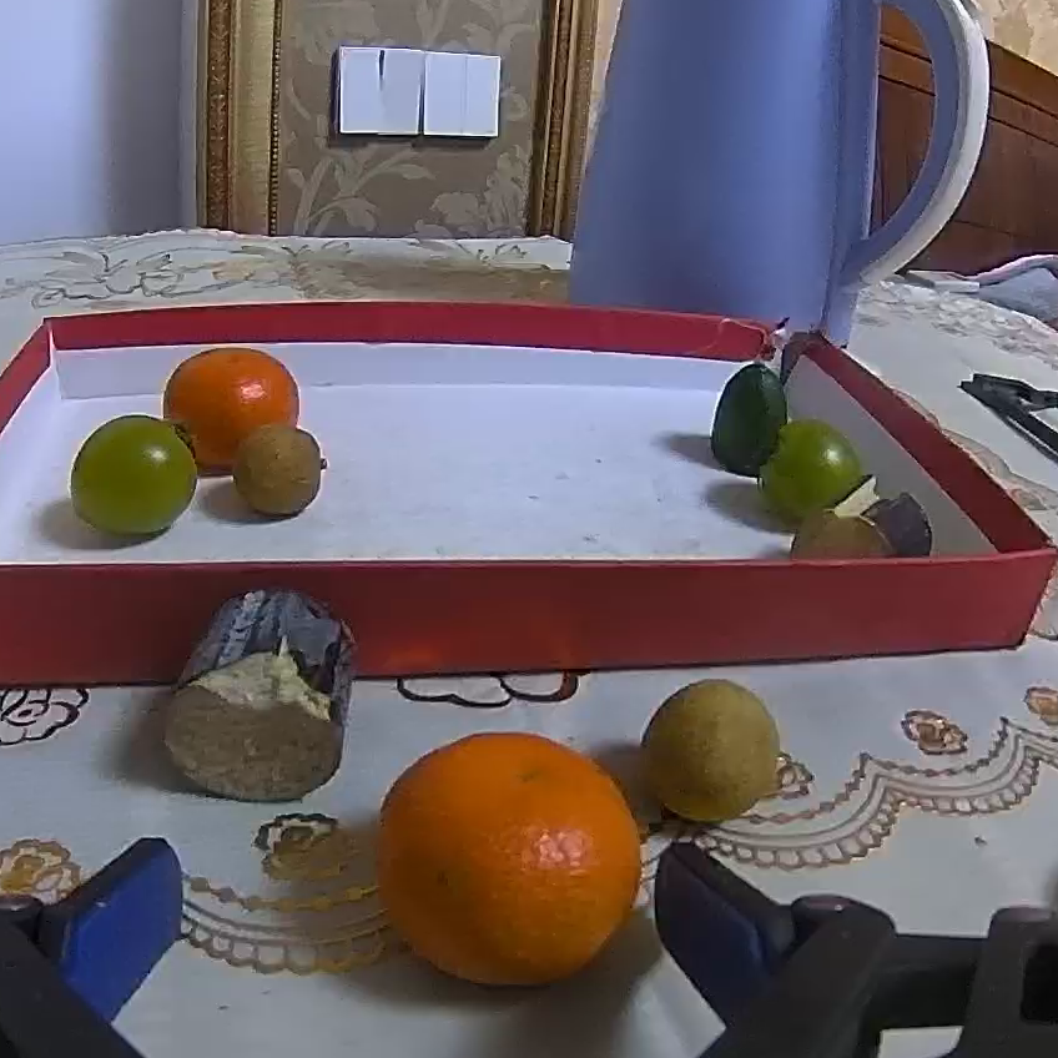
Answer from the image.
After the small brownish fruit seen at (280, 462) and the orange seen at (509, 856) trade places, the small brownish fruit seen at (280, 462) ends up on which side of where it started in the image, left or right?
right
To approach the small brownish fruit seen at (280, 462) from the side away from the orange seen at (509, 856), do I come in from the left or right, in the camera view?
left
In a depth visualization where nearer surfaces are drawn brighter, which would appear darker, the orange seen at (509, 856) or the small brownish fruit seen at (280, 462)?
the small brownish fruit
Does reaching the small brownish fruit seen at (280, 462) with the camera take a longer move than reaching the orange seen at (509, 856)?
yes
